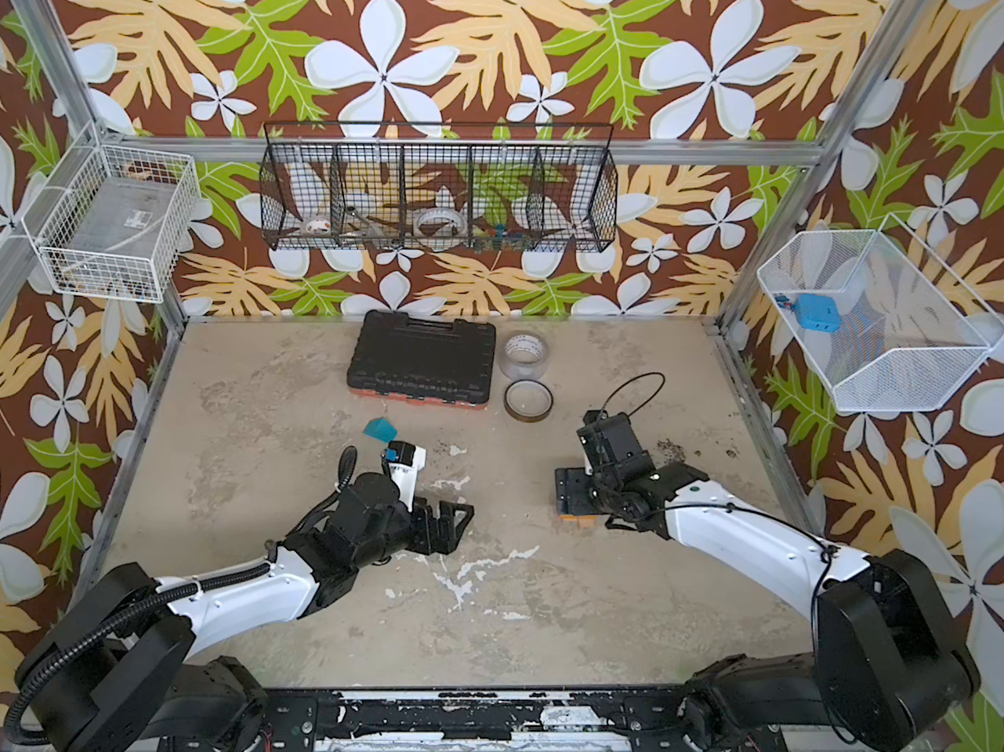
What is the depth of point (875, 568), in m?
0.461
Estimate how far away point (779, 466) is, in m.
1.045
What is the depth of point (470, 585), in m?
0.880
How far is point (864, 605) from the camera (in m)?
0.432
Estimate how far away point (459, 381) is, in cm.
105.3
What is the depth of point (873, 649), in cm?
42.4
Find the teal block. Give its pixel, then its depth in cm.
(378, 428), 103.1 cm
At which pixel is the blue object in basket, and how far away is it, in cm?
(816, 312), 87.3 cm
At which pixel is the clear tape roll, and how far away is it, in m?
(524, 355), 1.164 m
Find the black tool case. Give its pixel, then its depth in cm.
(444, 363), 108.7 cm
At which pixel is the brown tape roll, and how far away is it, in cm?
(527, 400), 109.3 cm
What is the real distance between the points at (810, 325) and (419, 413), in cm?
64.4
